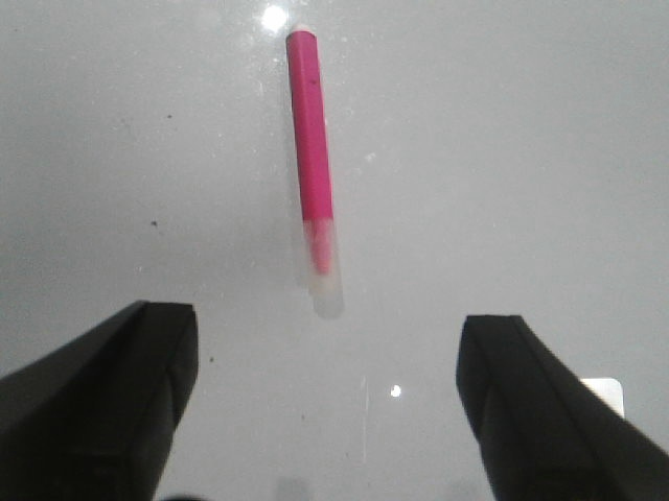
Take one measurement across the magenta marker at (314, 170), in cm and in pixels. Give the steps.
Physical size ≈ 1.5 cm
Endpoints: (298, 172), (328, 169)
Size in the image = √((328 − 298)² + (172 − 169)²) = 30 px
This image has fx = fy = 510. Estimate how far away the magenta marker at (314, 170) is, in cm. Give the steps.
Depth = focal length × physical size ÷ size in the image = 510 × 1.5 ÷ 30 = 25.5 cm
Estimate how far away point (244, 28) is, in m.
0.276
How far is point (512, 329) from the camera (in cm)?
10.1
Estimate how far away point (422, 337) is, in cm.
25.4
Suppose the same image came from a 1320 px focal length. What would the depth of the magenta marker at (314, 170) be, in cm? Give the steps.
Depth = focal length × physical size ÷ size in the image = 1320 × 1.5 ÷ 30 = 66.0 cm
